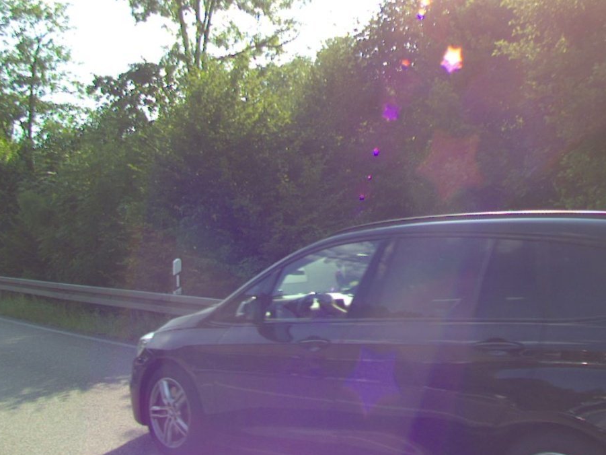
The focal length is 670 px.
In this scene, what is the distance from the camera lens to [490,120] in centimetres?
1285

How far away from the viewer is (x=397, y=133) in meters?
14.1

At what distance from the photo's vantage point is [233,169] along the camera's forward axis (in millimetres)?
12071

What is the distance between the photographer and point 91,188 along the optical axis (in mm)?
15734

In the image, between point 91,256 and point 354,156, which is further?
point 91,256

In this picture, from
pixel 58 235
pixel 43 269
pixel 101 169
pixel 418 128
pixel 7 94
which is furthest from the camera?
pixel 7 94

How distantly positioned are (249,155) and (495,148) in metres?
4.49

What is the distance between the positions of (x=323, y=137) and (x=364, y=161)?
5.50 feet

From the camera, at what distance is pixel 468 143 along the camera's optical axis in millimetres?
12054

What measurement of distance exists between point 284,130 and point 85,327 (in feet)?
16.5

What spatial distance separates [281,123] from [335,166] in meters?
2.50

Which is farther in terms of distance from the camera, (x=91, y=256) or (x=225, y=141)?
(x=91, y=256)

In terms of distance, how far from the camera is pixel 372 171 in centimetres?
1385

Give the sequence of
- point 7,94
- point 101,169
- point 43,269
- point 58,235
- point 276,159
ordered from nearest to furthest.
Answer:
point 276,159
point 101,169
point 58,235
point 43,269
point 7,94

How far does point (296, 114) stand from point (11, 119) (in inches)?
1189

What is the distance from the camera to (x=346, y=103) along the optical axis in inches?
564

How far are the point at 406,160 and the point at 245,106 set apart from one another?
344 cm

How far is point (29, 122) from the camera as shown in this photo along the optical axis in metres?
39.2

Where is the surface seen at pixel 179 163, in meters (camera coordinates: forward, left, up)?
(12.62, 2.28, 1.15)

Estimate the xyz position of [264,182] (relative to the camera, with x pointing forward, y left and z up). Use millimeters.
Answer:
(12202, 675, 780)

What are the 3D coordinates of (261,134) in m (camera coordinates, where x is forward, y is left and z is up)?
(12.36, 0.74, 1.64)

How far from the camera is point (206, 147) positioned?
1335 cm

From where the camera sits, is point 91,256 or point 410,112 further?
point 91,256
